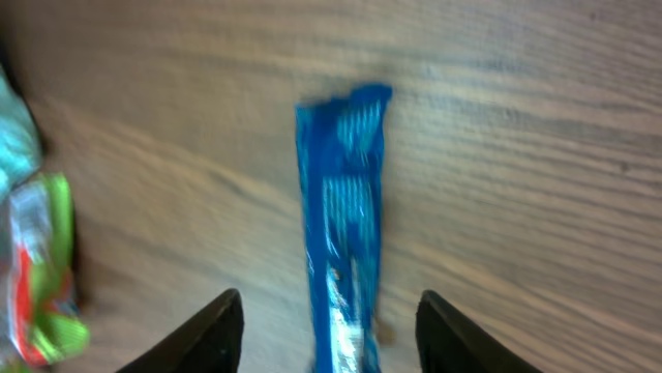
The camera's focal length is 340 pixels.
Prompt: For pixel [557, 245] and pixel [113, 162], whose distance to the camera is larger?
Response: pixel [113, 162]

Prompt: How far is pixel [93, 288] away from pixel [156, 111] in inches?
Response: 5.9 in

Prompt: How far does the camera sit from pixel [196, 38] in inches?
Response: 8.5 in

